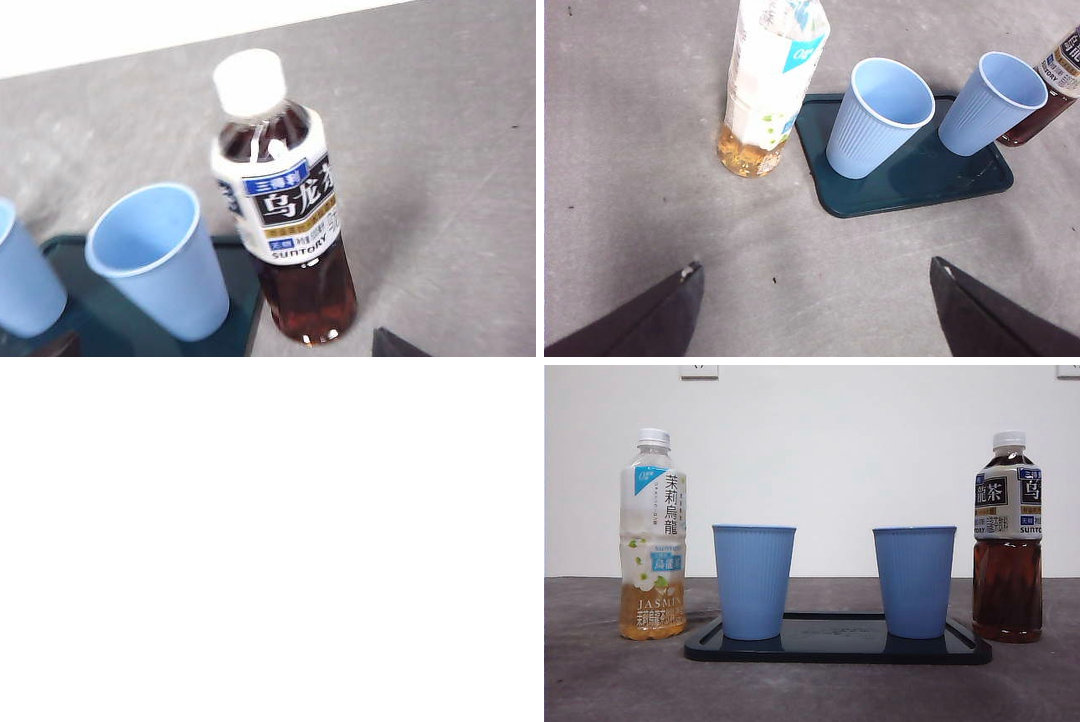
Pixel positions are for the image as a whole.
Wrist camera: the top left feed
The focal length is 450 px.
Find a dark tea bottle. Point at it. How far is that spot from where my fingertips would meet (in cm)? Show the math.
Where the fingertips would meet: pixel (229, 345), depth ≈ 12.3 cm
Dark tea bottle: pixel (288, 197), depth ≈ 22.8 cm
Forward = object depth − fingertip depth = 22.8 − 12.3 = 10.5 cm
Right of the fingertips ≈ 3.1 cm
Down from the fingertips ≈ -5.0 cm
Total distance = √(forward² + right² + down²) = √(10.5² + 3.1² + (-5.0)²) = 12.0 cm
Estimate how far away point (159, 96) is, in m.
0.642
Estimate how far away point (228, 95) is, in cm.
21.3
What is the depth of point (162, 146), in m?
0.559
